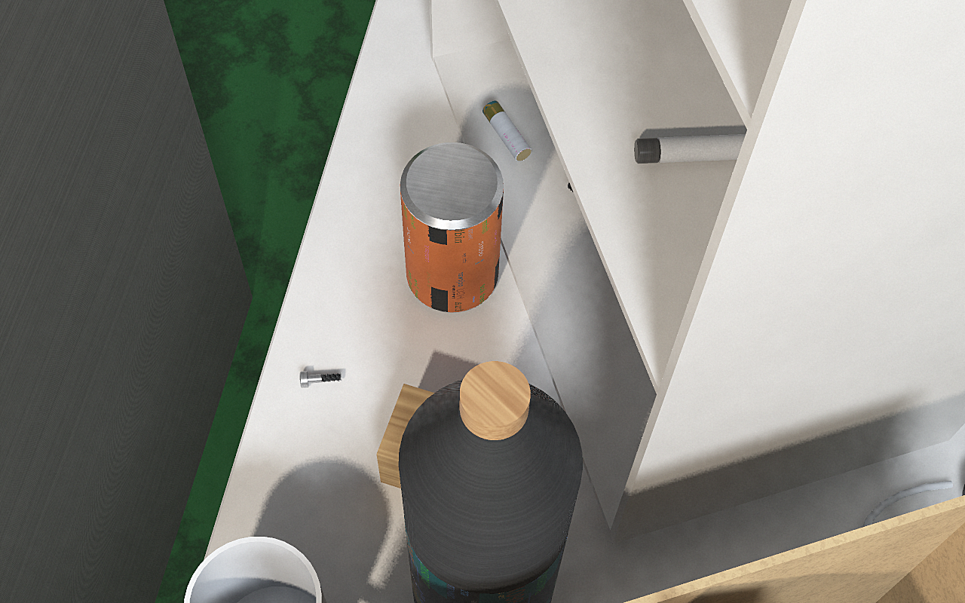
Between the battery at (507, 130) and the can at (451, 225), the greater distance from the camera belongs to the battery.
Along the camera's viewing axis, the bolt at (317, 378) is 87.8 centimetres out.
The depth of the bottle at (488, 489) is 57.4 centimetres.
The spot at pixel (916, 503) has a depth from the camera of 85.2 centimetres.
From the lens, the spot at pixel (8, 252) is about 109.8 centimetres away.
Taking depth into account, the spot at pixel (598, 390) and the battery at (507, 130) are 21.3 centimetres apart.
